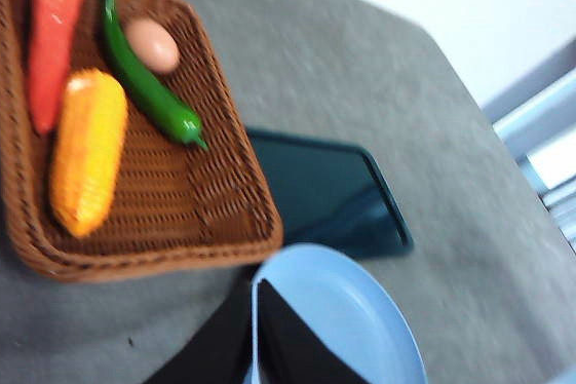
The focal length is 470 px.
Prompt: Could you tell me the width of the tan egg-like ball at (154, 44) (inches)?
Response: 1.6 in

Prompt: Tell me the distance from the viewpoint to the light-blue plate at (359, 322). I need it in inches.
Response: 17.9 in

